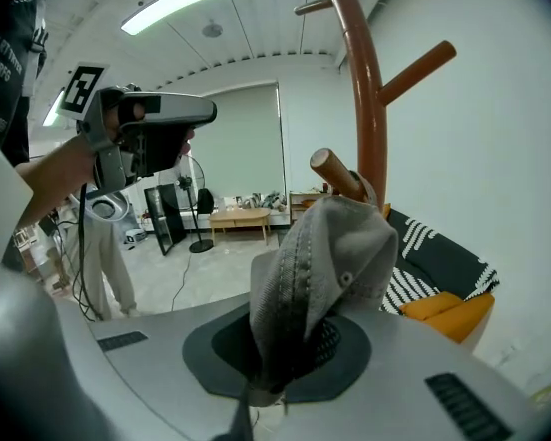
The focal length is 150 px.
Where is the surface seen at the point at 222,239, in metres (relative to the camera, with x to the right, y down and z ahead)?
(-0.858, 0.310, 2.395)

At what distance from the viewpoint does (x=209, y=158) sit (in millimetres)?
2491

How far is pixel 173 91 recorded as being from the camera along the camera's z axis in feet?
6.319

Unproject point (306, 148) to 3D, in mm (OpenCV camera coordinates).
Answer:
(484, -1146, 2217)

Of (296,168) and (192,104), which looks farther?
(296,168)

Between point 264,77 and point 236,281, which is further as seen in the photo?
point 264,77

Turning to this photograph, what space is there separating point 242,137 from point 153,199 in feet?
5.722

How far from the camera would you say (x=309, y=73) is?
5.779 ft

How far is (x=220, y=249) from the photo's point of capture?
2.121m

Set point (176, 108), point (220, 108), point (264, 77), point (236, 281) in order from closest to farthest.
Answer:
point (176, 108) → point (236, 281) → point (264, 77) → point (220, 108)

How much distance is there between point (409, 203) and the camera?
3.371ft

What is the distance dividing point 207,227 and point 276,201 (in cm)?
135.5

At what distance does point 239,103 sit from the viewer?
2.129m

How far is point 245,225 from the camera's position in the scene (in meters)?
2.117

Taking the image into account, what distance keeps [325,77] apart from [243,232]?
2.933 m

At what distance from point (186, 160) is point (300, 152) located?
6.241 feet

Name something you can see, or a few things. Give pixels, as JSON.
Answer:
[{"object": "cap", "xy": [319, 270]}]

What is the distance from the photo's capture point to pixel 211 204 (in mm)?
2650
